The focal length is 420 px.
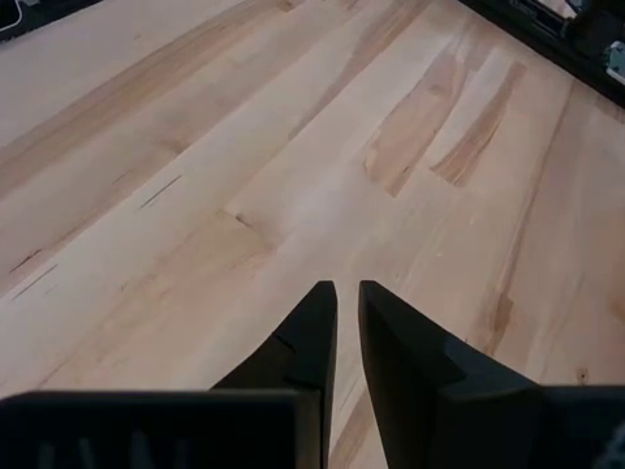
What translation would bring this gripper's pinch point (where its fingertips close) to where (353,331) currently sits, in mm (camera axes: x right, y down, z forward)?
(14, 38, 142)

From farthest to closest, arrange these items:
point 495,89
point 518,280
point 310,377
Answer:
point 495,89 > point 518,280 > point 310,377

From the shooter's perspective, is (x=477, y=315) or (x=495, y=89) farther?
(x=495, y=89)

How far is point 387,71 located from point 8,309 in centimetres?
34.2

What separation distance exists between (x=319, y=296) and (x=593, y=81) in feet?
1.79

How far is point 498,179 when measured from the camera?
36.1cm

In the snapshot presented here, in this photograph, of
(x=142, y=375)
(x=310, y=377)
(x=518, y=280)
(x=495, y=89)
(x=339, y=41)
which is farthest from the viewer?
(x=495, y=89)

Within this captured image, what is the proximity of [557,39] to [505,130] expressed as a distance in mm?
183

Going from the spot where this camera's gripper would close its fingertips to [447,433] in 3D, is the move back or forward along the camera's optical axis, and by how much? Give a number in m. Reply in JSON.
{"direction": "back", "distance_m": 0.053}

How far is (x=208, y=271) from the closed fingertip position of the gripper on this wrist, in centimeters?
15.1

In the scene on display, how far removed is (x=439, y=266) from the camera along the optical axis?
0.29m

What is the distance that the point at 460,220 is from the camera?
12.71 inches

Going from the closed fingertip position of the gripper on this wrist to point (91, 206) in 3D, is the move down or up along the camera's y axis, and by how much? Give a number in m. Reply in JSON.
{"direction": "up", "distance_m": 0.035}

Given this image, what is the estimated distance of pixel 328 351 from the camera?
2.77 inches

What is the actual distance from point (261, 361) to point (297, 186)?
0.23 m

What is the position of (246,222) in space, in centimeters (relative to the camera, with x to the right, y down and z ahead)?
(-4.1, -0.8, 26.7)

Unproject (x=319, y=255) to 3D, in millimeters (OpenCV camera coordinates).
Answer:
(4, 14, 271)

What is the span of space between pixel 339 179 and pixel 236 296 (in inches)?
4.66

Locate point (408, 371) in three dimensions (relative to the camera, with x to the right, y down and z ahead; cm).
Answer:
(1.6, 2.3, 7.0)

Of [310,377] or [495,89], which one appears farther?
[495,89]

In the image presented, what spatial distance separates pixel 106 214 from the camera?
0.24 meters

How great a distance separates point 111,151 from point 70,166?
0.03 metres

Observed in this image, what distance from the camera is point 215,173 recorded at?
0.912ft

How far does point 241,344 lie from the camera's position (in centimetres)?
22.8

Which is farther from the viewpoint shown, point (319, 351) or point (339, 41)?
point (339, 41)

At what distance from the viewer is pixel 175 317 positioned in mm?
225

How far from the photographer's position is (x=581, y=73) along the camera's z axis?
48.9cm
